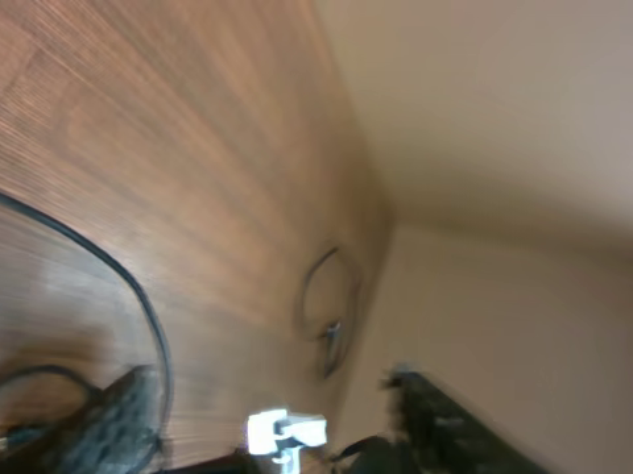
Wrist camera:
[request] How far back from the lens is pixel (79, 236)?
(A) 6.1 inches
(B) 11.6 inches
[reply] B
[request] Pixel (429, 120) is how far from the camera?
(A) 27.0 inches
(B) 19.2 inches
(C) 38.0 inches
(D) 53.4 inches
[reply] A
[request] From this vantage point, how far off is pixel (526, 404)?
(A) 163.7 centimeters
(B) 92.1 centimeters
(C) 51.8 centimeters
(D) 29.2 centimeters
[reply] B
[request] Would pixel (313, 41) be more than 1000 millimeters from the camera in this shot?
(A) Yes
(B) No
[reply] B
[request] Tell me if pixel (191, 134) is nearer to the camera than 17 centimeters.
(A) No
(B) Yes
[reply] A
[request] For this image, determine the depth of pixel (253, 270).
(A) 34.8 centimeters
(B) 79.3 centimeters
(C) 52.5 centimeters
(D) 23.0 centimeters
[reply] C
